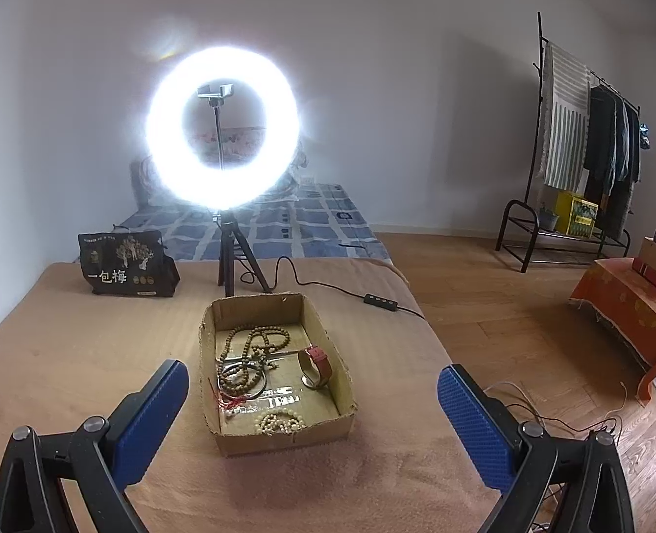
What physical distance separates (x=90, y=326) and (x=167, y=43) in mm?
1630

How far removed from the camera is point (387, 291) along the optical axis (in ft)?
2.176

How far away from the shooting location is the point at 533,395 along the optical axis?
2.482 feet

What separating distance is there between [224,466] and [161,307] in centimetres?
37.7

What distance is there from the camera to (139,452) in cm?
6.2

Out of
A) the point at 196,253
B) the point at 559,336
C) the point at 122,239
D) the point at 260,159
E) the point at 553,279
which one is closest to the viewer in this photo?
the point at 260,159

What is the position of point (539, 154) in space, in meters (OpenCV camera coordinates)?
(1.322, -0.701, 1.441)

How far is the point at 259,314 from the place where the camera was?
50.6cm

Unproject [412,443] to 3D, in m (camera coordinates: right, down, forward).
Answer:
(0.111, 0.224, 0.325)

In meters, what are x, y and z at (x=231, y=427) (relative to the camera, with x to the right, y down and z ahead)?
(-0.117, 0.201, 0.323)

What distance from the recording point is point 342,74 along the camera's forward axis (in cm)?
148.0

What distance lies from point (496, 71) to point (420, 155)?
88.5 centimetres

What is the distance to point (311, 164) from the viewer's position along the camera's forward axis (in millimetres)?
1711

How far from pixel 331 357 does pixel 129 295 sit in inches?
18.90

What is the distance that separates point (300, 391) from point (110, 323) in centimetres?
40.3

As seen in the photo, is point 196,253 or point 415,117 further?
point 415,117

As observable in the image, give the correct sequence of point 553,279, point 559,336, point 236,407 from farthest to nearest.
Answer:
1. point 553,279
2. point 559,336
3. point 236,407

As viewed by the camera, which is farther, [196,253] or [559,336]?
[559,336]

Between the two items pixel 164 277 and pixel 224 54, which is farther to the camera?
pixel 164 277

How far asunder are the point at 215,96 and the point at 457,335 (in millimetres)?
1072

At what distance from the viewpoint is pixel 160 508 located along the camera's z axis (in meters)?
0.210

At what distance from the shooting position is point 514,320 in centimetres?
114.2

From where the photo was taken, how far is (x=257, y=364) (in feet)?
1.410
